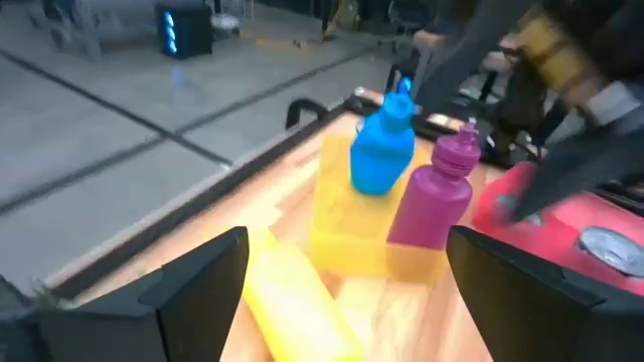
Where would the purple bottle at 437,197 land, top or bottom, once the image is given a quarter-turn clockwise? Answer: Bottom
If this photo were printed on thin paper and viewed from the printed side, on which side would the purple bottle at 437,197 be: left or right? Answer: Right
